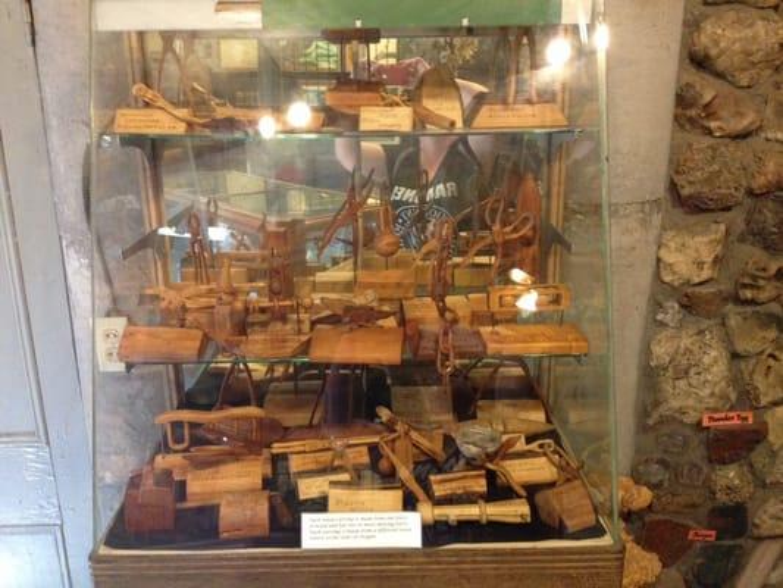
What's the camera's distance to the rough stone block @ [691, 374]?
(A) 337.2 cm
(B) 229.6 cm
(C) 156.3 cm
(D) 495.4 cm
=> B
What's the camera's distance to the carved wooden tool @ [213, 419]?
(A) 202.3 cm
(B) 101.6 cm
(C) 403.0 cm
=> A
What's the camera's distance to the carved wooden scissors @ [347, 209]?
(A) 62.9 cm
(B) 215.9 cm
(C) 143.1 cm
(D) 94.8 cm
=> B
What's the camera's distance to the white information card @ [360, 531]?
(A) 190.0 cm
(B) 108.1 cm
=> A
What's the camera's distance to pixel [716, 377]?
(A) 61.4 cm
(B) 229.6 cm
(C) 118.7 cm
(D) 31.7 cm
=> B
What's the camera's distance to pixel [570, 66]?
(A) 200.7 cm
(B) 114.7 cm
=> A
